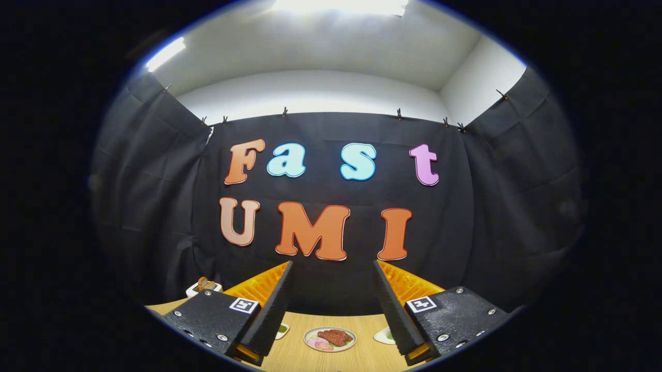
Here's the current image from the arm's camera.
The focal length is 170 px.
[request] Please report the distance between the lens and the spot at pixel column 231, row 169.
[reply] 92.0 centimeters
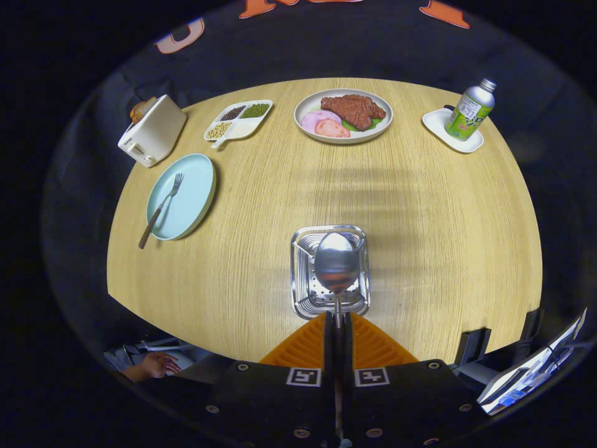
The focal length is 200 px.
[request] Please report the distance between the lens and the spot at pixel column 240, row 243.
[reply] 33.0 centimeters
